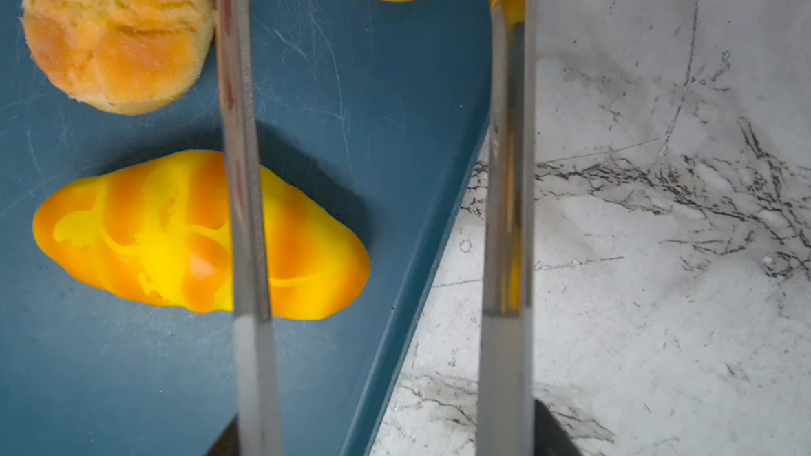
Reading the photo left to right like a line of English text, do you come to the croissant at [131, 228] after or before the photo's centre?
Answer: Before
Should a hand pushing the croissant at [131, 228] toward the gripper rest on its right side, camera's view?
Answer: No
